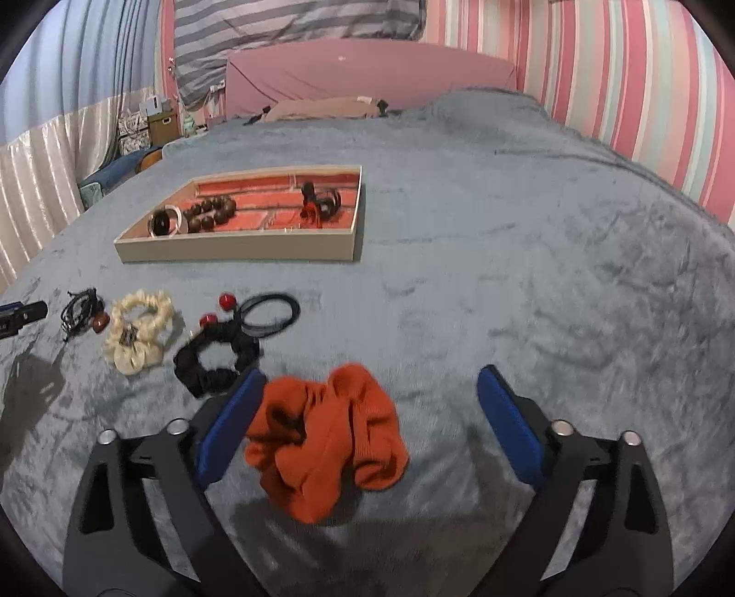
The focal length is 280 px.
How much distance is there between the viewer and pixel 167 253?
0.273 metres

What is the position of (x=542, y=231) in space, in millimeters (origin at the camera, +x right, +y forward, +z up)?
(240, 330, 83)

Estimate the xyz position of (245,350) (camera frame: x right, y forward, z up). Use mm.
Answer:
(-82, 176, -39)

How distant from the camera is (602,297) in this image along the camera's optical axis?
229 millimetres

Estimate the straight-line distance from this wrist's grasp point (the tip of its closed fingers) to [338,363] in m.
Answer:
0.067

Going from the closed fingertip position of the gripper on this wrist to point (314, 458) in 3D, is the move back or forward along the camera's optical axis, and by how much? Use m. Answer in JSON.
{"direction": "back", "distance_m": 0.034}

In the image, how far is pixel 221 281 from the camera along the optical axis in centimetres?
25.5

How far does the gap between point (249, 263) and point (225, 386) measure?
0.150m

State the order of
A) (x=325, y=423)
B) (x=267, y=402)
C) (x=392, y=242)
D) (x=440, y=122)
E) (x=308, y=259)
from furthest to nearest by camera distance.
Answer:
(x=440, y=122) → (x=392, y=242) → (x=308, y=259) → (x=267, y=402) → (x=325, y=423)

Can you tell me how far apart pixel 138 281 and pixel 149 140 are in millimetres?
2051

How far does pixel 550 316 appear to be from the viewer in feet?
0.722

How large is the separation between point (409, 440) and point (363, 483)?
45 millimetres

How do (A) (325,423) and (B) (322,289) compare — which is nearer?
(A) (325,423)

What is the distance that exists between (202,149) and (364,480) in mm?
1128

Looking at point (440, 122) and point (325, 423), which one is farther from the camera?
point (440, 122)

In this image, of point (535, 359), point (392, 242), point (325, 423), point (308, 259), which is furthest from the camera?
point (392, 242)

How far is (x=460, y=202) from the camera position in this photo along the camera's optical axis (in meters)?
0.417

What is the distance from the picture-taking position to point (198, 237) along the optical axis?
0.260 metres

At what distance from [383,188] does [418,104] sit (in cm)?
147.9

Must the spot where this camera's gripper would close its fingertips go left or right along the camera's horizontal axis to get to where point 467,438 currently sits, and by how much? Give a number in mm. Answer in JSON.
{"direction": "right", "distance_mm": 60}

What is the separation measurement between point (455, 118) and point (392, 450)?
4.394ft

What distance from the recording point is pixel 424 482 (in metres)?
0.130

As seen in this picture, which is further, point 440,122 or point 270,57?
point 270,57

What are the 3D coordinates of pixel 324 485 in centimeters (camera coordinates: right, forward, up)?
(-1.7, 9.3, -7.6)

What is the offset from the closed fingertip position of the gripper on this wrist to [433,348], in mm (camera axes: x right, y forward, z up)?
(47, 72, -5)

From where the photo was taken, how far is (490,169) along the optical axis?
567 millimetres

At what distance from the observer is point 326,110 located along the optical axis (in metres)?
1.379
